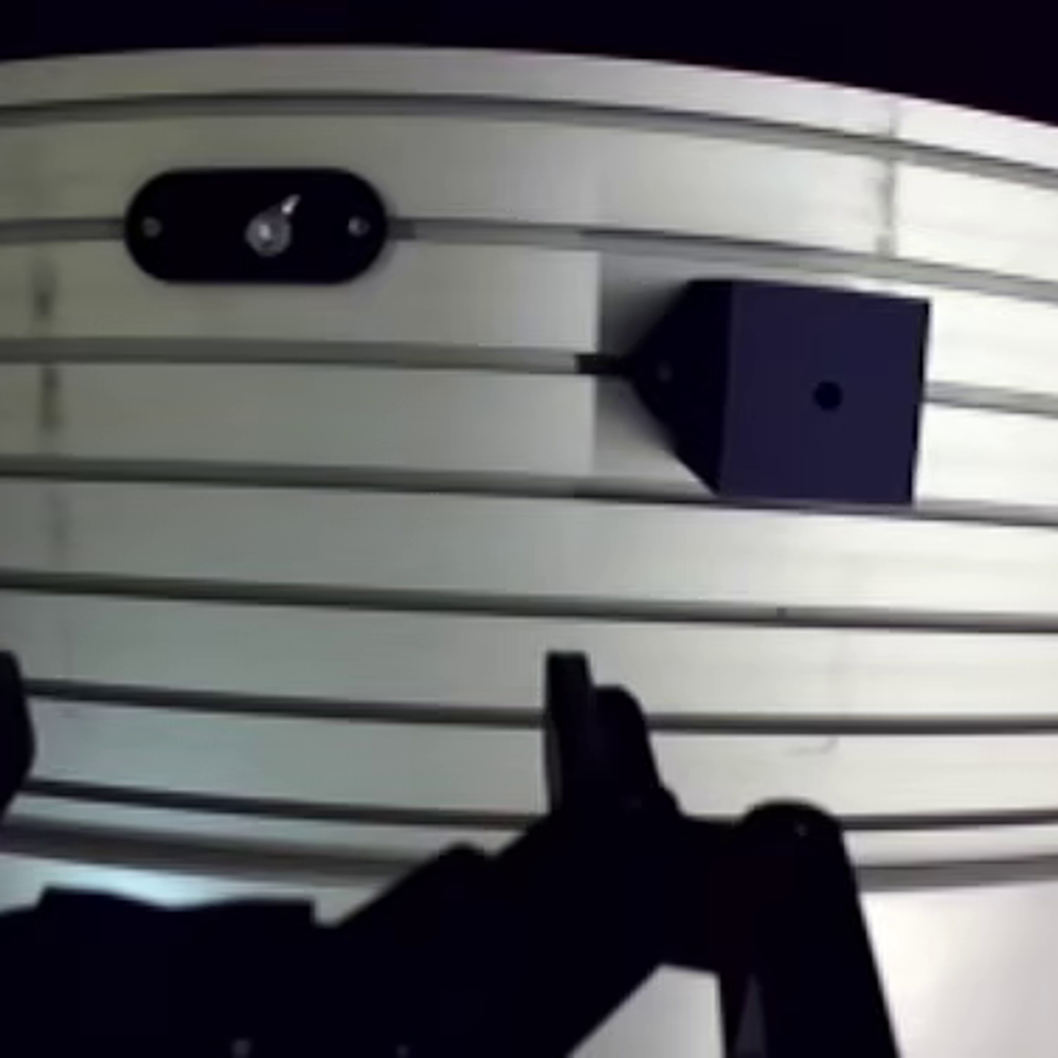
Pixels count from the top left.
Operator: Is the dark blue block seen at (775,370) over 2 in wide? Return a boolean.
Robot: true
Operator: In camera terms, the target is the dark blue block seen at (775,370): what left/right, up/down and forward/back move should the black oval holder plate seen at (198,206) make to get there? (Unit: inches)
Robot: right: 8.2 in; down: 2.9 in; back: 1.7 in
